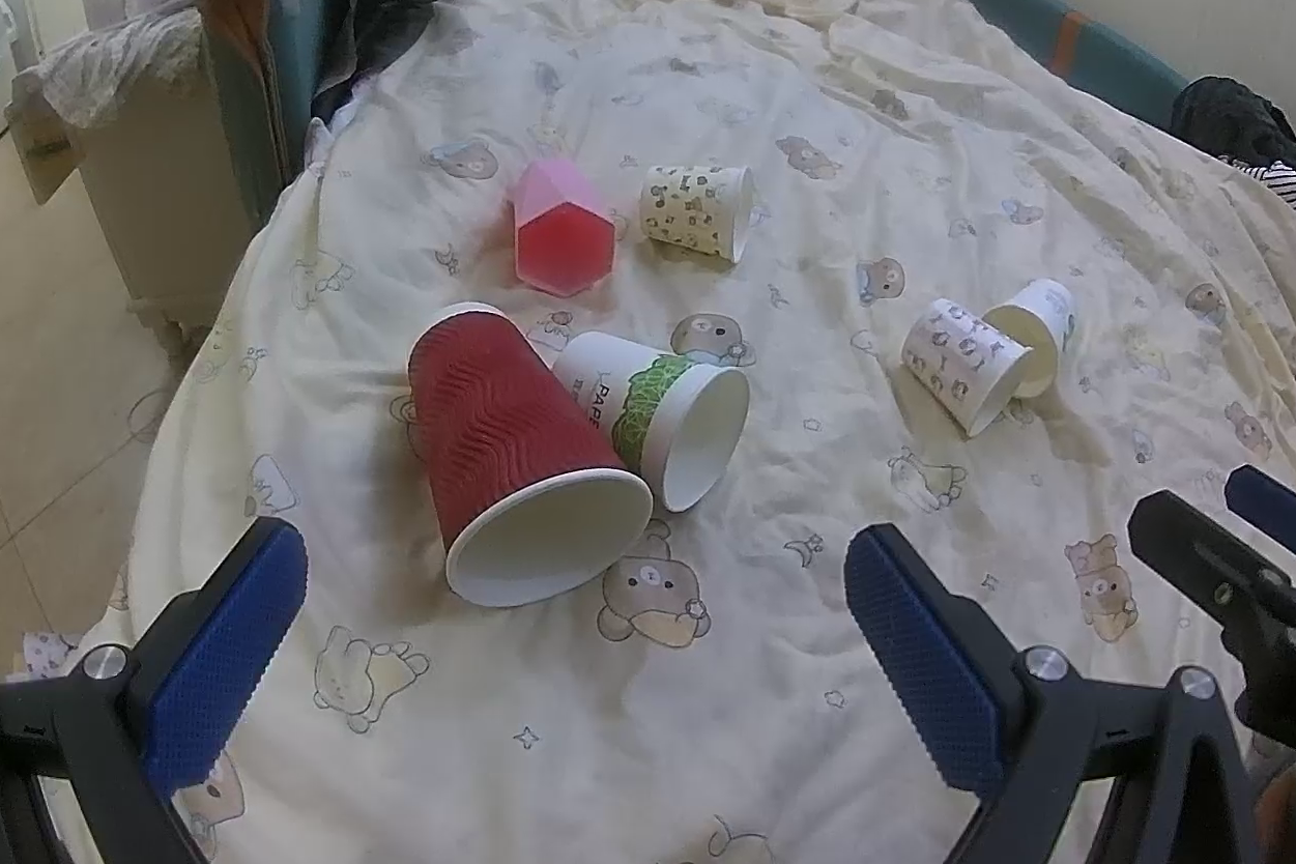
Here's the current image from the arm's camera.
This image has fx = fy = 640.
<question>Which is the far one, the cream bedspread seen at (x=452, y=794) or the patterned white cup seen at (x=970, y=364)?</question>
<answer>patterned white cup</answer>
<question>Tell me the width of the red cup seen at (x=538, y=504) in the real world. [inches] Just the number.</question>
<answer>2.8</answer>
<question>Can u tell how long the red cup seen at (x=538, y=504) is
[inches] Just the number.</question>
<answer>4.9</answer>
